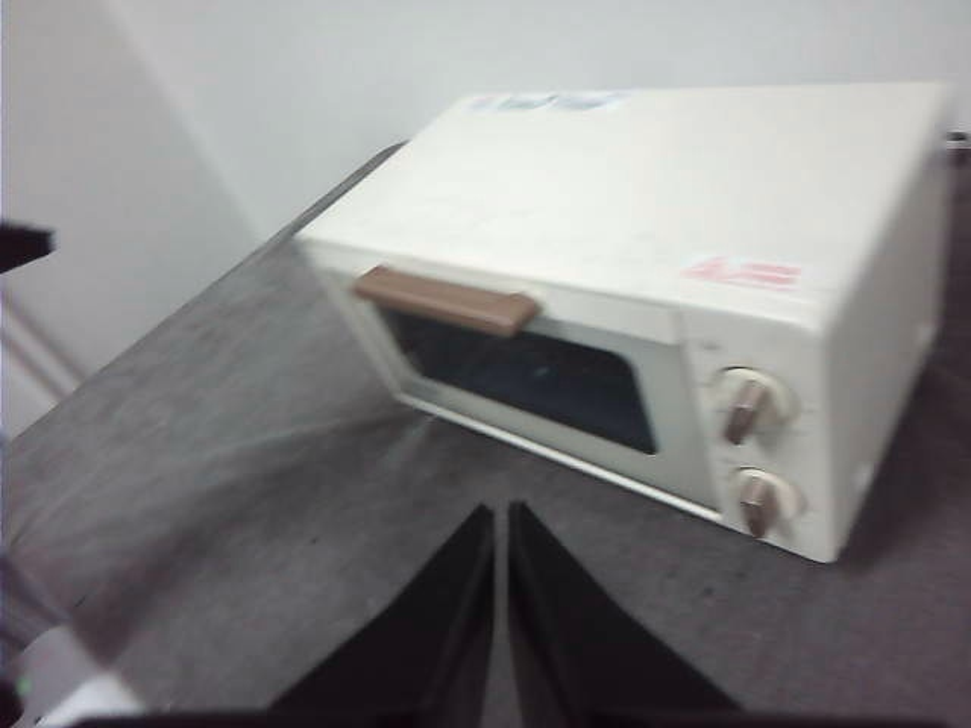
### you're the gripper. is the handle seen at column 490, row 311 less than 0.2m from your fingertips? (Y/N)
N

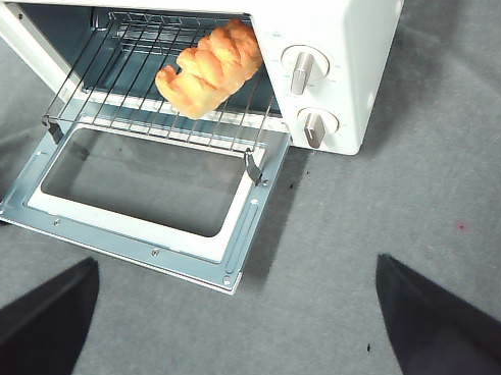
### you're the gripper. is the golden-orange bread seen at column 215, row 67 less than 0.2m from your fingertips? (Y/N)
N

